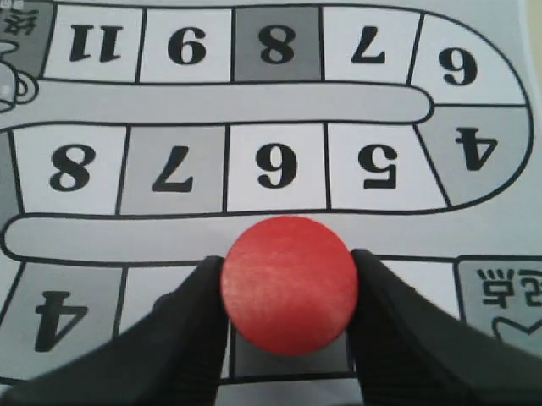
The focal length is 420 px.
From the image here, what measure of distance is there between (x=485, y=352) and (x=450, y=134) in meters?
0.157

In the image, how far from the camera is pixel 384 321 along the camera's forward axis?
0.272ft

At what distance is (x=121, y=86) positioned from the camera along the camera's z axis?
8.12 inches

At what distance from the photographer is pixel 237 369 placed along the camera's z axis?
0.161 m

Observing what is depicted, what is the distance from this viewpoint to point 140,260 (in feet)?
0.576

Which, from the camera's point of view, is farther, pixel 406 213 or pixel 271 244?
pixel 406 213

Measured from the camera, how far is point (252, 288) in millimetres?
102

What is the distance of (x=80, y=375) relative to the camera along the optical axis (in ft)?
0.200

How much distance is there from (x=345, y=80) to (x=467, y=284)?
0.362 feet

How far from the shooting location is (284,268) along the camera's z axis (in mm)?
103

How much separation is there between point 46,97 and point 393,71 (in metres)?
0.172

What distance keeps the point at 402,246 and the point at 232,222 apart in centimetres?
7.5

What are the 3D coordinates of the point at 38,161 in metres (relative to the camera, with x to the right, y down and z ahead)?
(-0.105, -0.011, 0.190)

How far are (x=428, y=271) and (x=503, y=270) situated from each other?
3.2cm

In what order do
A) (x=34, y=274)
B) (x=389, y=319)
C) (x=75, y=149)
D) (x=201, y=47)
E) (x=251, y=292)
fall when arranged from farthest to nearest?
1. (x=201, y=47)
2. (x=75, y=149)
3. (x=34, y=274)
4. (x=251, y=292)
5. (x=389, y=319)

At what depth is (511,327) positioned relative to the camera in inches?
6.72

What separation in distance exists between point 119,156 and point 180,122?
32 millimetres

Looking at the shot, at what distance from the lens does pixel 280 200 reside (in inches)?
7.38

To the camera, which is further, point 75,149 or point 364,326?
point 75,149

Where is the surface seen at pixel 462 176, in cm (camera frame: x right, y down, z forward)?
(8.9, -0.5, 19.5)

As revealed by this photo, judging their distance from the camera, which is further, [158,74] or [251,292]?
[158,74]

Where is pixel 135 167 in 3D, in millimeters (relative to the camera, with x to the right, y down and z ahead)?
(-61, -9, 191)

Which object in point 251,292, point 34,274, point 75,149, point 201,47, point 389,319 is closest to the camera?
point 389,319
